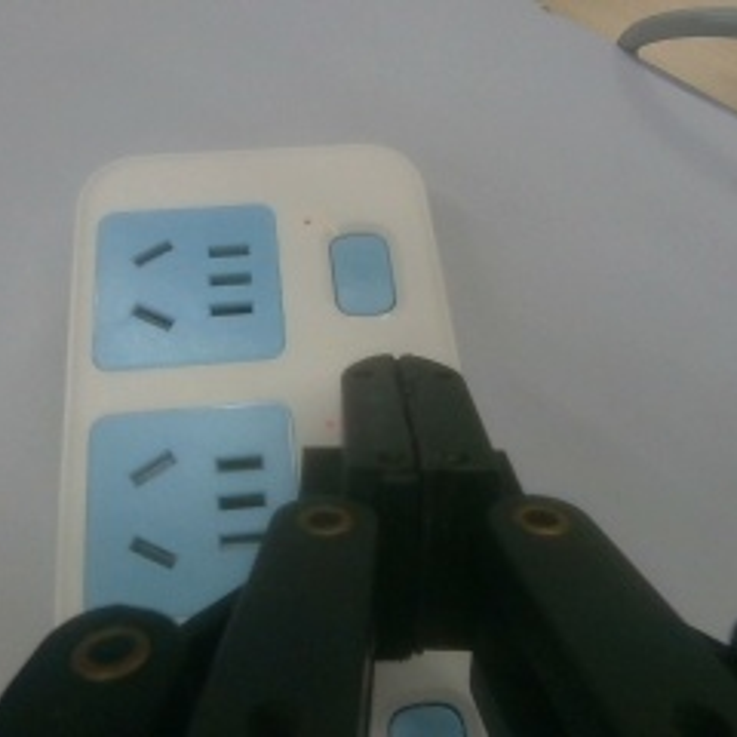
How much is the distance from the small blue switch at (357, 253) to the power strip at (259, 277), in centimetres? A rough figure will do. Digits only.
2
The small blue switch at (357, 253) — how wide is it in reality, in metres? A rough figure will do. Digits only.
0.01
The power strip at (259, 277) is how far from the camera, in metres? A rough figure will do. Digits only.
0.13
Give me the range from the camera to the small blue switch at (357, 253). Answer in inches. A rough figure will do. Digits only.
5
